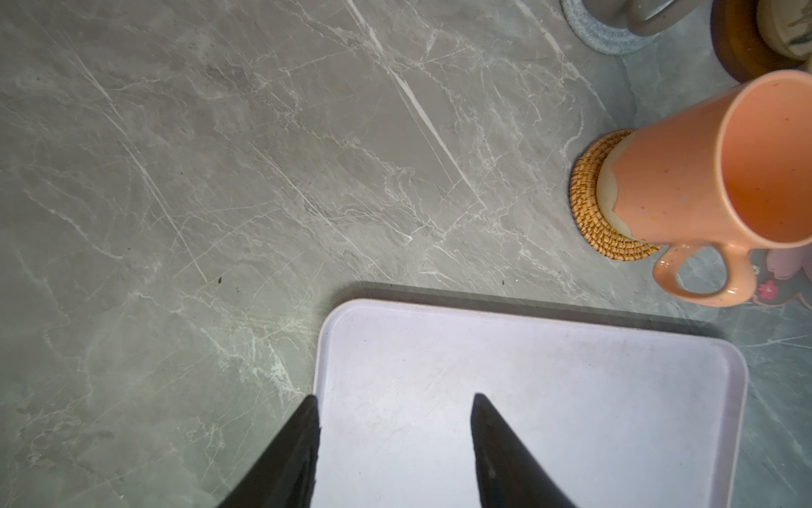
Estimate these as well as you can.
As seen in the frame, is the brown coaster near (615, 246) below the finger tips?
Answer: No.
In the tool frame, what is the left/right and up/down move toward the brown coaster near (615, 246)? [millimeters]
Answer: Right 192 millimeters, then down 22 millimeters.
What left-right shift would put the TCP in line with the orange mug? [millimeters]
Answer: Right 170 millimeters.
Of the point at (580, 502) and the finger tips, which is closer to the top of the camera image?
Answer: The finger tips.
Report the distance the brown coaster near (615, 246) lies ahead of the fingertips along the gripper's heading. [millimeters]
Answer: 162 millimeters.
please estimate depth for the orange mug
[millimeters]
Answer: 156 millimeters.
